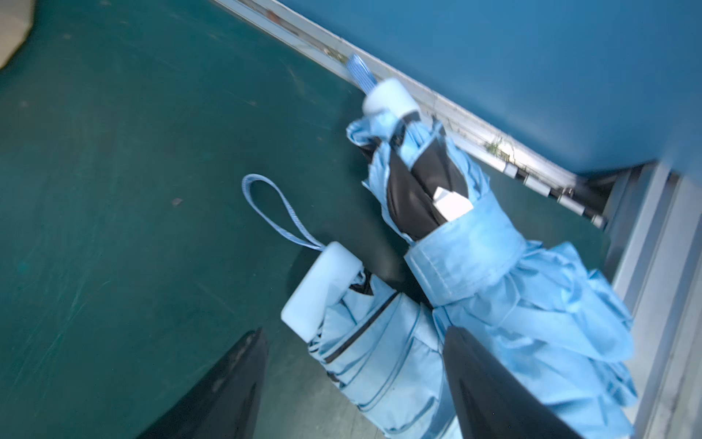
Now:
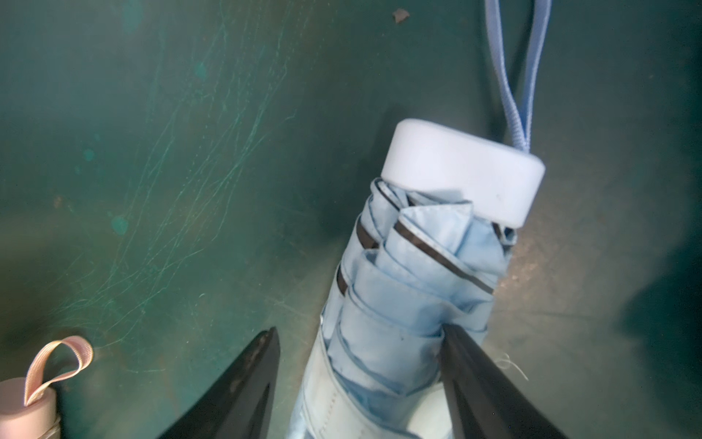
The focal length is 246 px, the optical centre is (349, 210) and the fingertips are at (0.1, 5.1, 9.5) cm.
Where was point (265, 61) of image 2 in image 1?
[83, 248]
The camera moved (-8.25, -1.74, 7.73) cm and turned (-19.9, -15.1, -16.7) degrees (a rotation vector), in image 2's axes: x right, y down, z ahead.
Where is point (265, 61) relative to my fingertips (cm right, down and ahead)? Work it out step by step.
Same point in image 1: (83, 248)
Lens distortion: small
With the camera's turn undone = (83, 248) rotated by (19.9, 15.1, 16.7) degrees = (196, 105)
Parallax in x = 196 − 265 = -69 px
Pixels from centre = 196 − 349 = -153 px
Depth = (focal length × move right − pixels from centre × move ahead) / parallax = (246 × (-8.25) − (-153) × 7.73) / (-69) = (-2029.5 − (-1182.69)) / (-69) = -846.81 / (-69) = 12.3 cm
Right of the camera ≈ -4.2 cm
Down from the camera ≈ -6.9 cm
From the fingertips = (right, down, depth) − fingertips = (-4.2, -6.9, 12.3) − (0.1, 5.1, 9.5) = (-4.3, -12.0, 2.8) cm
Between the fingers? no
